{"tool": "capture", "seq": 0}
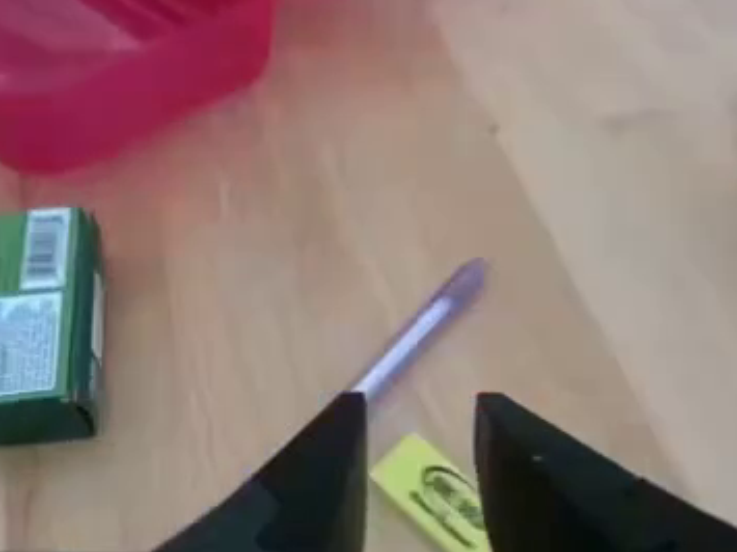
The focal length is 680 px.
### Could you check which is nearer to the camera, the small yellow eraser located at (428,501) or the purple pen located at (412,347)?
small yellow eraser

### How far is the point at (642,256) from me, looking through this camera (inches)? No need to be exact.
10

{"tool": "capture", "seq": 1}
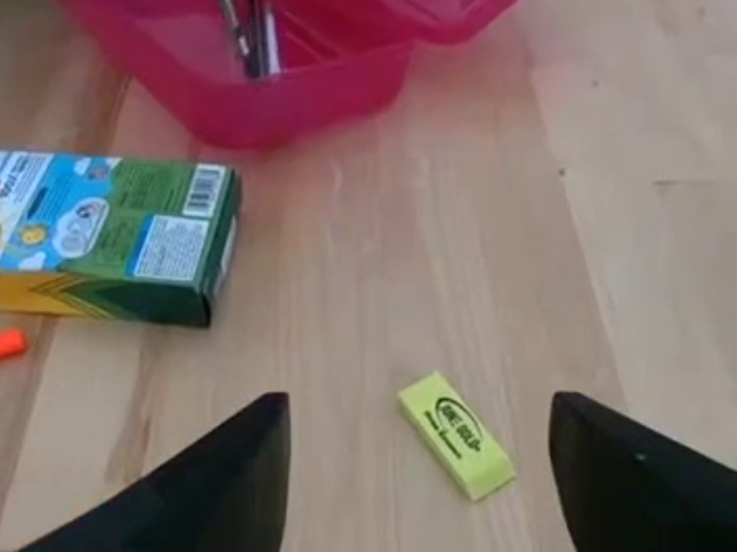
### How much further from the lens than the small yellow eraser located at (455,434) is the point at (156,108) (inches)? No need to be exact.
5

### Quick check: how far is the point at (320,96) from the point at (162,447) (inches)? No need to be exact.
7

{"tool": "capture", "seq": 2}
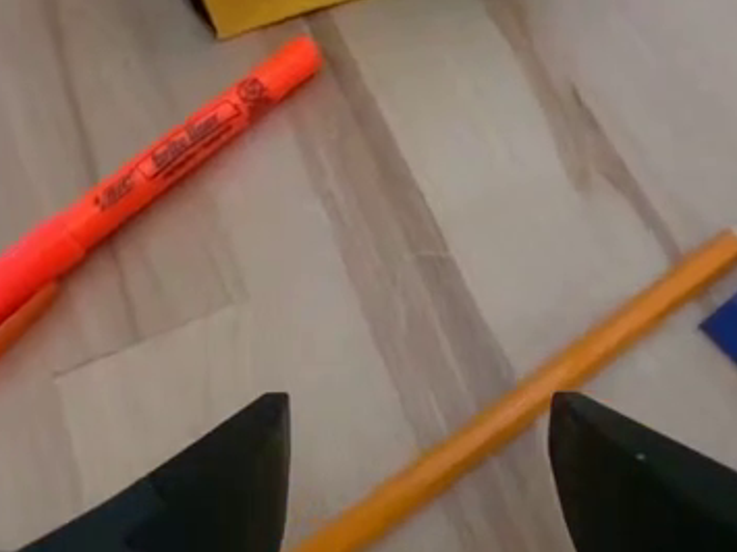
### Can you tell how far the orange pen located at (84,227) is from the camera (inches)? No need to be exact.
6

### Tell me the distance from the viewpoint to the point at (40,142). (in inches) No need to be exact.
7

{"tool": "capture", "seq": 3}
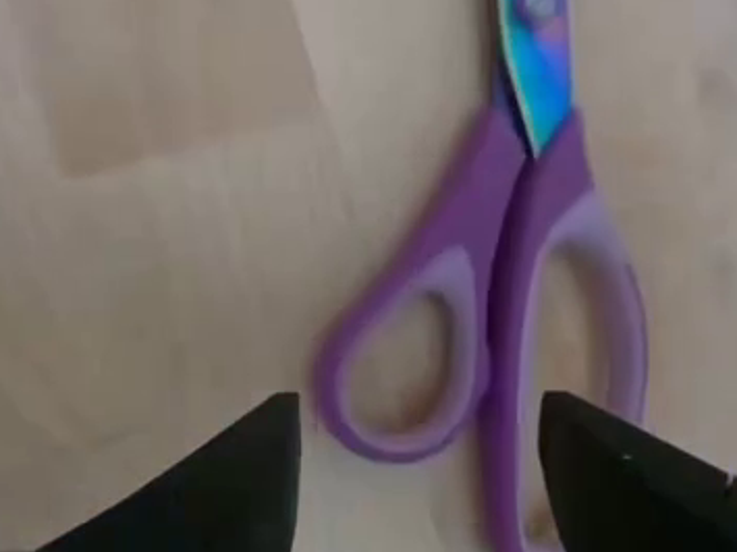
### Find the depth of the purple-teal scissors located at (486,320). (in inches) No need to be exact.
6

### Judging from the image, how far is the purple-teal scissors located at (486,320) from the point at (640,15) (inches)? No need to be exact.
3

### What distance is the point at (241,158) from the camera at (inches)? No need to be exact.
5

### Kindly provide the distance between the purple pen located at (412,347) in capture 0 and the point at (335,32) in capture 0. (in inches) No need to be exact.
7

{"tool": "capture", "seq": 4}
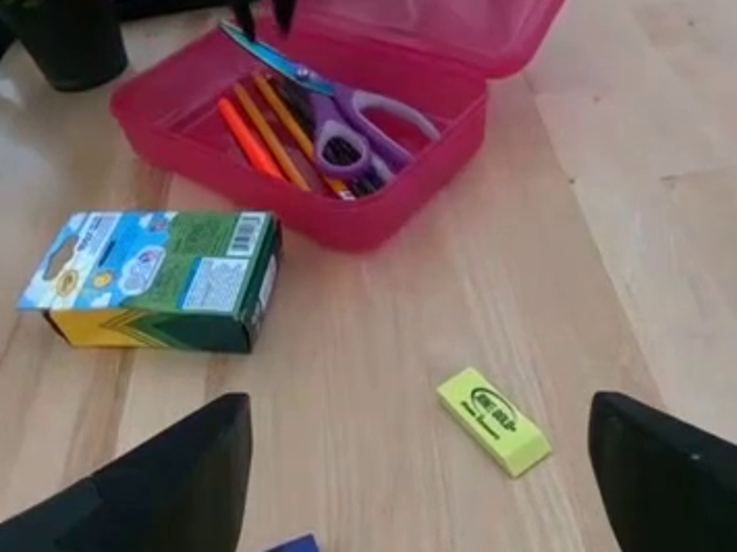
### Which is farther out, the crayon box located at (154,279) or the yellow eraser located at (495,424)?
crayon box

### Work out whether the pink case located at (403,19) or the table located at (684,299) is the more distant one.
pink case

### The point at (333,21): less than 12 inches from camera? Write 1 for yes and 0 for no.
0

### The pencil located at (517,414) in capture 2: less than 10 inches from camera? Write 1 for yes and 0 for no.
1

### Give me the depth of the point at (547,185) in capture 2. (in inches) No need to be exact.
6

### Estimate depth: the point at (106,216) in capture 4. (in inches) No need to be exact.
14

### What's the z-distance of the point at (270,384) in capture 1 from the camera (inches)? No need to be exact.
11

